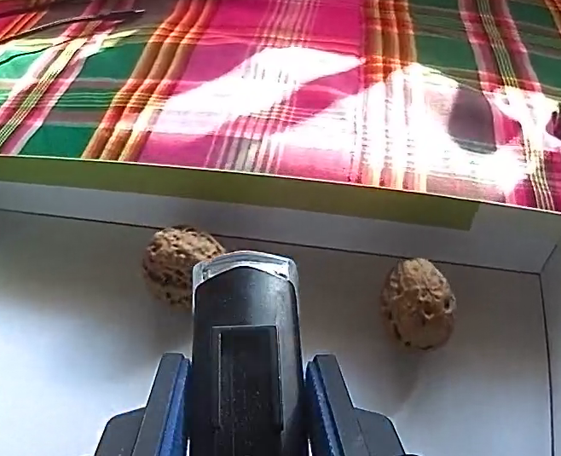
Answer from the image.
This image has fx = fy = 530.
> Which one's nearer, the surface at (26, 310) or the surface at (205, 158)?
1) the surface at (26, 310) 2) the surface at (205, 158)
1
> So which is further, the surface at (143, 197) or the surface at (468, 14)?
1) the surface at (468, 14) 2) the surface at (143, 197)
1
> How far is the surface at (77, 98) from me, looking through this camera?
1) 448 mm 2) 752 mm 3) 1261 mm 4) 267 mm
4
